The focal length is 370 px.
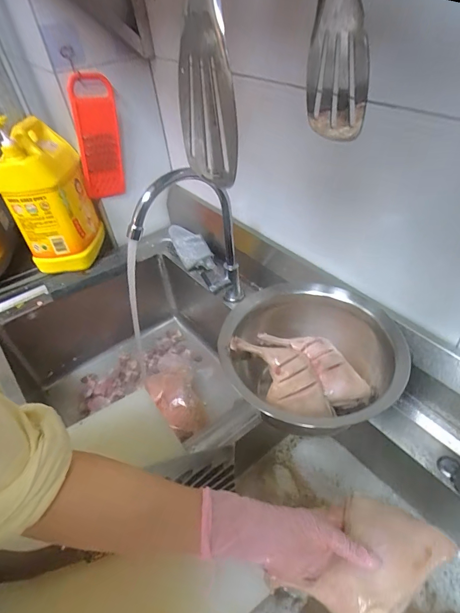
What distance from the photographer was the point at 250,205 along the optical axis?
3.286 feet

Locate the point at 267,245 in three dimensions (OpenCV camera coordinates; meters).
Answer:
(0.079, -0.125, 0.772)

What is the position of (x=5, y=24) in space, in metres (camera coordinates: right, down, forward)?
(-0.517, -0.649, 0.910)

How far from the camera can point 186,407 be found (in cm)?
83.9

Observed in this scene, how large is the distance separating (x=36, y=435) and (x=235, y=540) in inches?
8.23

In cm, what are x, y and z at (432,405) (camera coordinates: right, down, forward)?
(31.8, 15.5, 55.9)

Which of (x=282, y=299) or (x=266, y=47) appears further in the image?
(x=282, y=299)

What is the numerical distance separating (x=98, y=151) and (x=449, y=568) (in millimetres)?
1051

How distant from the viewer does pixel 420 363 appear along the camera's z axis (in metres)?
0.541

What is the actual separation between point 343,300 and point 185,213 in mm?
552

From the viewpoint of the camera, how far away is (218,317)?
99.7 cm

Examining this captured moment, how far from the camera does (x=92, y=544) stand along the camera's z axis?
1.104 ft

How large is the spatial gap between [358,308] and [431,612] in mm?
437

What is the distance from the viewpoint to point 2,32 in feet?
3.061

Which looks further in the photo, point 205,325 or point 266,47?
point 205,325

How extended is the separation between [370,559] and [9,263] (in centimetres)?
92.4

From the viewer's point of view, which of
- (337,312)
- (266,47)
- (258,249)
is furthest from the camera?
(258,249)

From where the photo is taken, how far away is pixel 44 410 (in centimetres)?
35.3

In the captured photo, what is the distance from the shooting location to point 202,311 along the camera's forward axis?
103.4 centimetres

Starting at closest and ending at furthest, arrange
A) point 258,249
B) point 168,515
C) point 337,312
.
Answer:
point 168,515, point 337,312, point 258,249

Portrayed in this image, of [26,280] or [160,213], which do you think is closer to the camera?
[26,280]

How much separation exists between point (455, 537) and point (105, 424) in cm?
55.9

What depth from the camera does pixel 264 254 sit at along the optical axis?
0.780 metres
